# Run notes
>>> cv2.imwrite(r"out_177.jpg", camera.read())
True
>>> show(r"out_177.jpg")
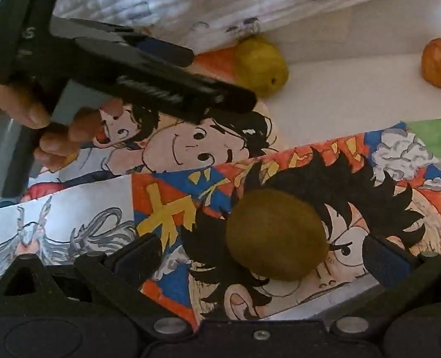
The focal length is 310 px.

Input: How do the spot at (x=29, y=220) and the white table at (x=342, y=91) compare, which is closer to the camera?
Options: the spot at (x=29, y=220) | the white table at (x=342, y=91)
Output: the spot at (x=29, y=220)
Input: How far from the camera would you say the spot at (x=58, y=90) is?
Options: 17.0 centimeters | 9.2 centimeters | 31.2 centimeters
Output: 17.0 centimeters
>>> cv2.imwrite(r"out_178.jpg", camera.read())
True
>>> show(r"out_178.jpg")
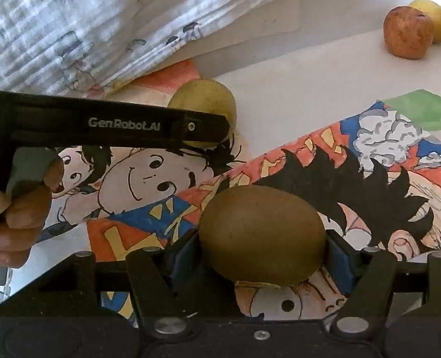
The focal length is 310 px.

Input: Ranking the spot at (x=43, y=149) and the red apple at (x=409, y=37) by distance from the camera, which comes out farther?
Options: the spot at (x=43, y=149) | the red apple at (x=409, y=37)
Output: the red apple at (x=409, y=37)
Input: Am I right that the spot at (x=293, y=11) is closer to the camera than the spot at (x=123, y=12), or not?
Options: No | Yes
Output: No
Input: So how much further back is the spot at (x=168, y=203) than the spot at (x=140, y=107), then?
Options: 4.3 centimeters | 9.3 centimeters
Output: 9.3 centimeters
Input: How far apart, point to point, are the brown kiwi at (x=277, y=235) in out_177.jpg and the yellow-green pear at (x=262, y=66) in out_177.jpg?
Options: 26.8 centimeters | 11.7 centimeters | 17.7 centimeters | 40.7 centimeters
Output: 17.7 centimeters
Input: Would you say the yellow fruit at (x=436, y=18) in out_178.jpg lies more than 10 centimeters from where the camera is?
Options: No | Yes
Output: Yes
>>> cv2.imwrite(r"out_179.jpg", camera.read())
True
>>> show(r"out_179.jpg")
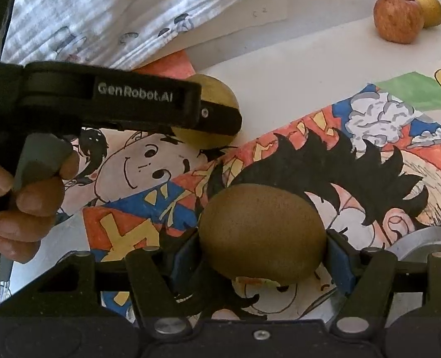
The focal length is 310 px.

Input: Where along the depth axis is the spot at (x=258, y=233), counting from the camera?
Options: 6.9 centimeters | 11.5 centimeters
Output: 11.5 centimeters
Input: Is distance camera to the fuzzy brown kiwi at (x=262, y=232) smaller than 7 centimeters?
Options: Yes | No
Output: No
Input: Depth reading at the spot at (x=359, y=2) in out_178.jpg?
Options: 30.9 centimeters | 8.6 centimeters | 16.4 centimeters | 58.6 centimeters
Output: 30.9 centimeters
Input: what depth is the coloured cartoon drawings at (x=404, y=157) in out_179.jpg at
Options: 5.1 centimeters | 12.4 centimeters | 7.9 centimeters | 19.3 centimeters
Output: 19.3 centimeters
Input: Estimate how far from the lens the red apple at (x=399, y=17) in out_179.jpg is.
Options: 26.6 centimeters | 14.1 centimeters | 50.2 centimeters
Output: 26.6 centimeters
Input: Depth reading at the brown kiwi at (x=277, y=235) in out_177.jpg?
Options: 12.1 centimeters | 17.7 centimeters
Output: 17.7 centimeters
